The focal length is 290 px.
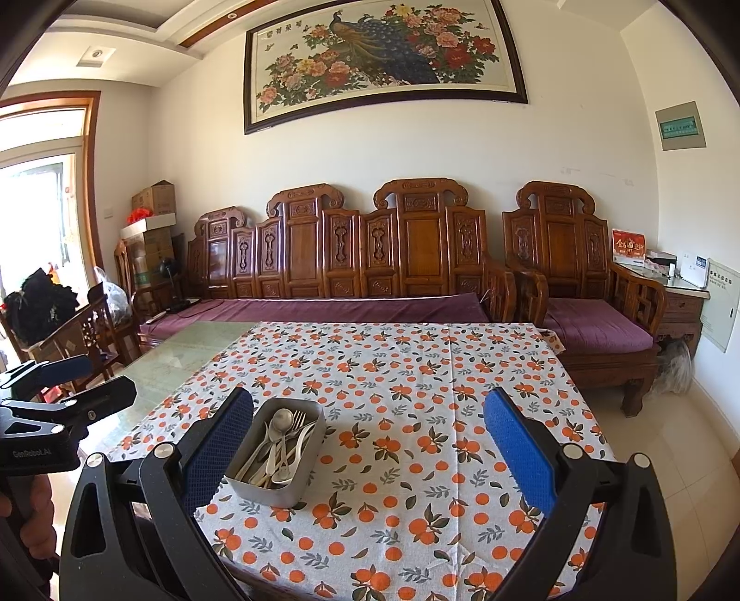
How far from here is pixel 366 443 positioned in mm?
467

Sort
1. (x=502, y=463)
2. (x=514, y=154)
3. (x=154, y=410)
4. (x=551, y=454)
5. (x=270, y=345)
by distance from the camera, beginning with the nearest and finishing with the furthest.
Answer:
(x=551, y=454), (x=502, y=463), (x=154, y=410), (x=270, y=345), (x=514, y=154)

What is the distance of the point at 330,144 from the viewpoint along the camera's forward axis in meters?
1.504

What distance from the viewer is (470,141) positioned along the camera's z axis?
1324 millimetres

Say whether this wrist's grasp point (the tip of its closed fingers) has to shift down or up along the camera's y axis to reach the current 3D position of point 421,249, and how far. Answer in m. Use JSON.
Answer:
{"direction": "up", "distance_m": 0.377}

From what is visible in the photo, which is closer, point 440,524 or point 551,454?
point 551,454

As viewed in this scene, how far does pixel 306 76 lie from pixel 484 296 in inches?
68.32

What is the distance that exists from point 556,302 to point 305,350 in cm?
123.2

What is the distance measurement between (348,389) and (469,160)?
1.401 metres

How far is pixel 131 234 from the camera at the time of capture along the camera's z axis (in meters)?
1.558

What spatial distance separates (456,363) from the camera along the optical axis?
2.258 feet

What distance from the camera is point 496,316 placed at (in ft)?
3.641

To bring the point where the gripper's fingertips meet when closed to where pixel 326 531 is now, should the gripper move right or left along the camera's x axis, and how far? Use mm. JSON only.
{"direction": "left", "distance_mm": 58}

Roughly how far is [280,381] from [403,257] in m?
1.068

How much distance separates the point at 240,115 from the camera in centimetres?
152.9

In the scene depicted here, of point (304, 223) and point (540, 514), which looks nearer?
point (540, 514)

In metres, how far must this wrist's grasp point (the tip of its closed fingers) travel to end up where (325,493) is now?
0.342

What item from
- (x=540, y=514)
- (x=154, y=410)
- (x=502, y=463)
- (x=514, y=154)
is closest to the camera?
(x=540, y=514)

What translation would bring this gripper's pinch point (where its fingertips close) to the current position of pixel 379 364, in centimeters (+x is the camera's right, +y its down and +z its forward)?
(2.6, 9.6, 58.9)

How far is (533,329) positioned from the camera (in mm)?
803

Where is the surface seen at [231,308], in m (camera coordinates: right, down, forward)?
(-0.846, -0.022, 1.620)

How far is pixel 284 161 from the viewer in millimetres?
1595

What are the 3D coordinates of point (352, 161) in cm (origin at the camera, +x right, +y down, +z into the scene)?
(-9.3, -88.9, 151.7)

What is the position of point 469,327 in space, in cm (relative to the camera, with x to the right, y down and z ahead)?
(32.2, 4.9, 86.7)

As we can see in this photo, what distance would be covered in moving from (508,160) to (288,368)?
153.7 cm

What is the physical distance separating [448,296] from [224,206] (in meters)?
1.661
